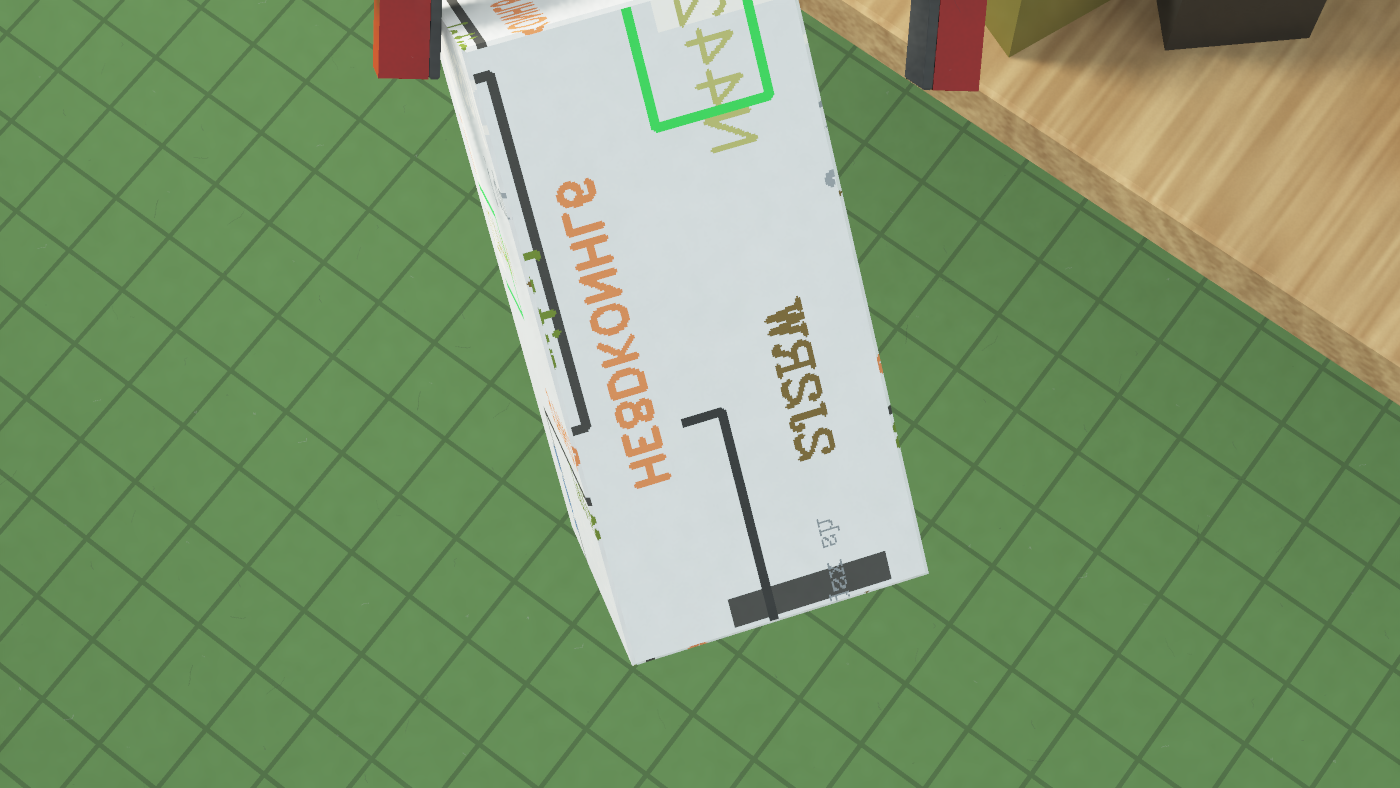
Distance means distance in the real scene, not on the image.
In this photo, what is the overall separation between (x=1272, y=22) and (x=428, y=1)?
445mm

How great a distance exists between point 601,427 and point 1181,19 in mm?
425

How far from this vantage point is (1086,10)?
0.858 m

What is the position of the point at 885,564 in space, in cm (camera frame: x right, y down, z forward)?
(3.7, 3.4, 49.3)

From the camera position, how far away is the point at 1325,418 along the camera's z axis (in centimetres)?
162.8

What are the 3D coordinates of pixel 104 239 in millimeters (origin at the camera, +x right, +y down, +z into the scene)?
(-402, -104, 1685)

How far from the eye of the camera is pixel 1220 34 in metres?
0.847

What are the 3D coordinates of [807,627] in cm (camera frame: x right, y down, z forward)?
(6.9, 14.9, 158.9)

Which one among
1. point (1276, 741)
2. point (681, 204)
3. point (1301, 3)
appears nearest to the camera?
point (681, 204)

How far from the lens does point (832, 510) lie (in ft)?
1.598

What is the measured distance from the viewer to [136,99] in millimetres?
1718

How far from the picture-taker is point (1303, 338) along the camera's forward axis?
848mm

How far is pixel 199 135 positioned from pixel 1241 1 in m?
1.027

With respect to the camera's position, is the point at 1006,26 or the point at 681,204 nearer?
the point at 681,204

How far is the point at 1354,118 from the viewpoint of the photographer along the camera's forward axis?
847mm

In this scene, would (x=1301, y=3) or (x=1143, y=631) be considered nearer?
(x=1301, y=3)

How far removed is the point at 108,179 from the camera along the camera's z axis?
1.699m

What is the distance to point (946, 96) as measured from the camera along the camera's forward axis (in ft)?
2.872

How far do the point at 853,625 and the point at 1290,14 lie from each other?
31.75 inches

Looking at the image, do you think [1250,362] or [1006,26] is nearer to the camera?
[1006,26]

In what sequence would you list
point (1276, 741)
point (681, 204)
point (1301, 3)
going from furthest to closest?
point (1276, 741)
point (1301, 3)
point (681, 204)

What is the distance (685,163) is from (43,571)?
1.235 metres

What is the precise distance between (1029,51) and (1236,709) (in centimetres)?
80.9
